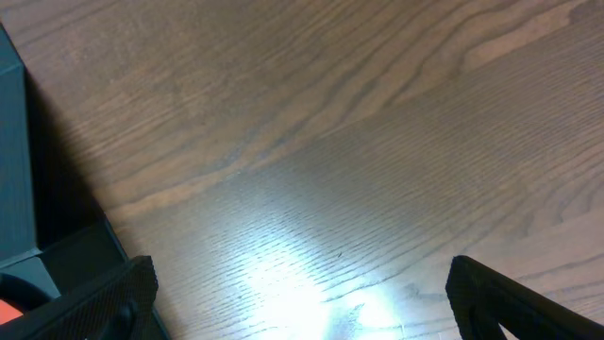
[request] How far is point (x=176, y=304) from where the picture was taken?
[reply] Depth: 33.5 cm.
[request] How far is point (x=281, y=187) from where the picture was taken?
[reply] Depth: 30.7 cm.
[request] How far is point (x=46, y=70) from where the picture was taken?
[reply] Depth: 28.9 cm.
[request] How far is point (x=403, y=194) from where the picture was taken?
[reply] Depth: 30.6 cm.
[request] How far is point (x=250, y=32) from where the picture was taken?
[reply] Depth: 27.9 cm.
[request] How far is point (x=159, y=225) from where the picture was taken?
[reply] Depth: 31.8 cm.
